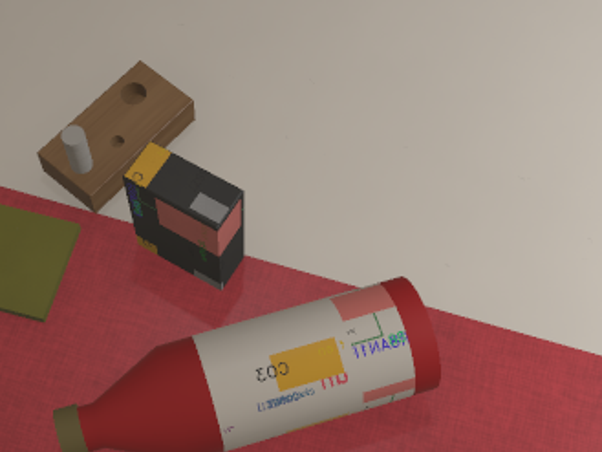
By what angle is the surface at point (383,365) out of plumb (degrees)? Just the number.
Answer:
52
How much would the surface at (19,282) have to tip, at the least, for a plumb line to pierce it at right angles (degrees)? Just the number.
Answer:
0
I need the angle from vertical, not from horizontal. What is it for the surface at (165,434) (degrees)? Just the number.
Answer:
37
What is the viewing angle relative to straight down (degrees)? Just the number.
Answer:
27
